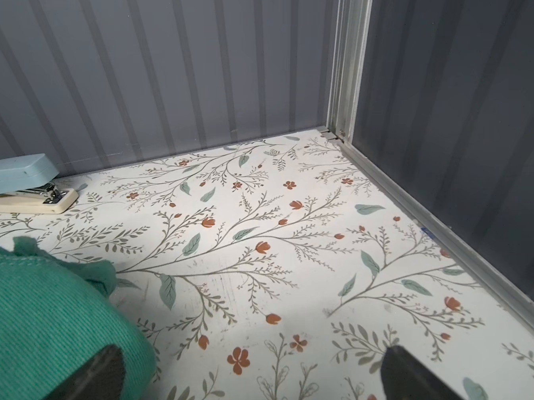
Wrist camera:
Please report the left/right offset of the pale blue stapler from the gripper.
Left by 31.0 centimetres.
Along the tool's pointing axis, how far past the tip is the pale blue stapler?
24.1 centimetres.
